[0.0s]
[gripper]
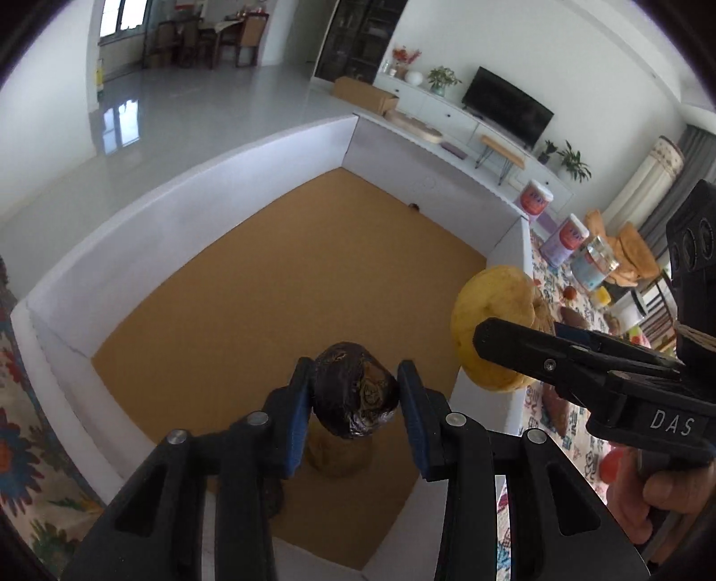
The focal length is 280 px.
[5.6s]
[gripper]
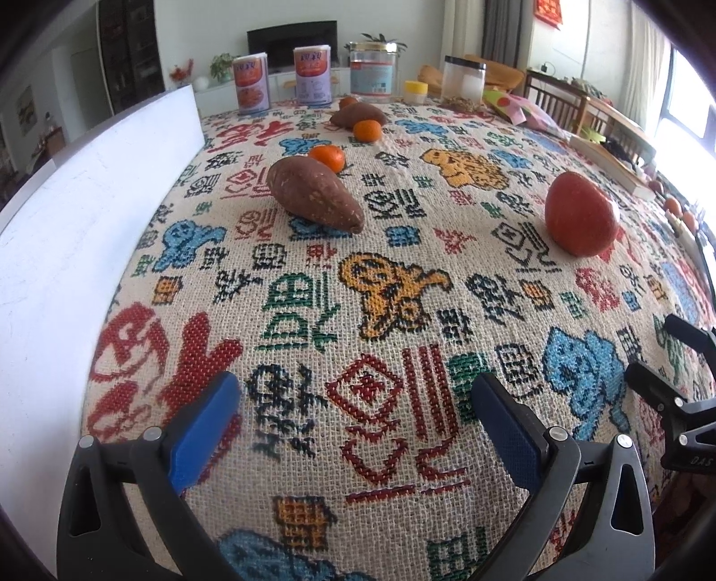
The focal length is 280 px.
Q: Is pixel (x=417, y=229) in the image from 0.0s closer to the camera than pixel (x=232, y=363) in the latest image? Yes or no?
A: no
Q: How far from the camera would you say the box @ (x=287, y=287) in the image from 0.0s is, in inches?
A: approx. 10.3 inches
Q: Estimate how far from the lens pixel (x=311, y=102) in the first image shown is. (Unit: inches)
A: approx. 81.3 inches
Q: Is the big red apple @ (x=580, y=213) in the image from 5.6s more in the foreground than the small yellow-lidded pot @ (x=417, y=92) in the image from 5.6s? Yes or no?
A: yes
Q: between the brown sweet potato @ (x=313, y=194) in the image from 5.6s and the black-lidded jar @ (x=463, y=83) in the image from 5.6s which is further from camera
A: the black-lidded jar
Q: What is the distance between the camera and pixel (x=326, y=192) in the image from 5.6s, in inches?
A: approx. 6.0 inches
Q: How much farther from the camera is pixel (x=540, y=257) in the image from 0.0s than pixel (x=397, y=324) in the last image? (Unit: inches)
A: 14.4 inches
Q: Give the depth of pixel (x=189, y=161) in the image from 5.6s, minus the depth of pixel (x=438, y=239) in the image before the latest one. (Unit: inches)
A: -4.9 inches
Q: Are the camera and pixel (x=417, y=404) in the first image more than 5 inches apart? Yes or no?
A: no
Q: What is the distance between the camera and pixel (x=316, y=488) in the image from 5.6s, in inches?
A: approx. 3.3 inches
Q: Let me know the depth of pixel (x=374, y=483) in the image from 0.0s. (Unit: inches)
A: approx. 7.0 inches
